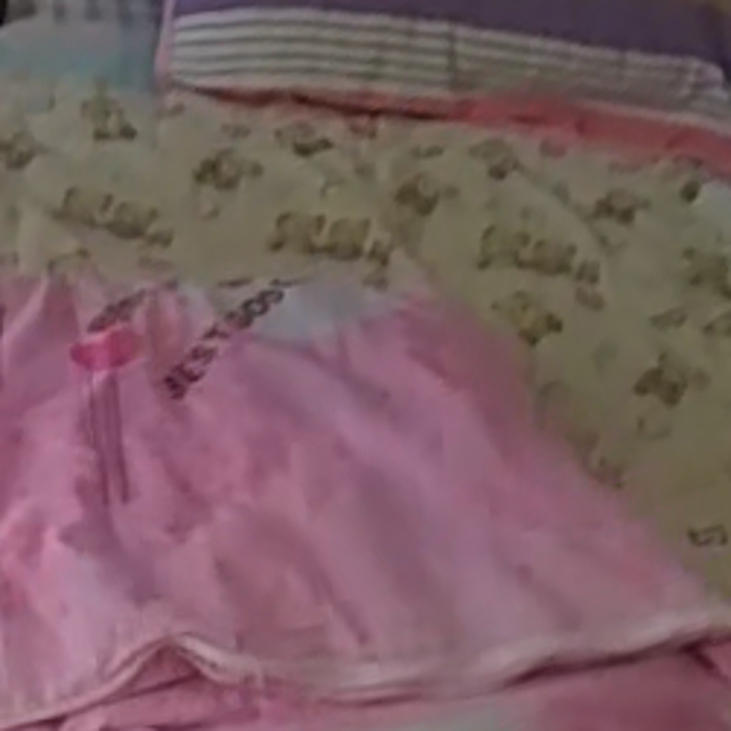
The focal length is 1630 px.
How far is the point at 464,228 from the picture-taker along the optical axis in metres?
1.549

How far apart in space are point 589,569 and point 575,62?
0.820m

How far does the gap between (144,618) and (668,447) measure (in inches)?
20.88

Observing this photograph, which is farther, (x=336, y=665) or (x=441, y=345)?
(x=441, y=345)

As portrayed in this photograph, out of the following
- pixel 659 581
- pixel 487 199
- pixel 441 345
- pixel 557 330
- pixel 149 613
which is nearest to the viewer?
pixel 149 613

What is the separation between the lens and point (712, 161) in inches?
66.58

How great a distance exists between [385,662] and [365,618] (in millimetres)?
28

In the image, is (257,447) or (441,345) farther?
(441,345)

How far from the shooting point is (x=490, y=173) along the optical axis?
1.618 m

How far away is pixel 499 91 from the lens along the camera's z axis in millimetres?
1654

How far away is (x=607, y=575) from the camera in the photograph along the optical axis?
0.961 m

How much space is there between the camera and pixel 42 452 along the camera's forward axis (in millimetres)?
987

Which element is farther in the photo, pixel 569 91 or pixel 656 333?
pixel 569 91

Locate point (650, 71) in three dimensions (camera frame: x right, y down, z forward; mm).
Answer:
(281, -289, 1679)

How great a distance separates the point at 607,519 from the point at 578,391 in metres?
0.283

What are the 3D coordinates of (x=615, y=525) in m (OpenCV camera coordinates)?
(0.156, 0.100, 1.023)

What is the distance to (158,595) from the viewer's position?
882mm

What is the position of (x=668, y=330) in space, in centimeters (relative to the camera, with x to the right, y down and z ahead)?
(25.5, -2.8, 140.8)

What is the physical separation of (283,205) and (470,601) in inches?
26.97

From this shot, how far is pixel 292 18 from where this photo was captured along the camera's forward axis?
1.653 meters

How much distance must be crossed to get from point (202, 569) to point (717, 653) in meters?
0.296

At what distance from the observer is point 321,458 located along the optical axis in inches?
39.55

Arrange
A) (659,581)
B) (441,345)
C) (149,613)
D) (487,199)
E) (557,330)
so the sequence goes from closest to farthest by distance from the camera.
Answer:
(149,613) → (659,581) → (441,345) → (557,330) → (487,199)
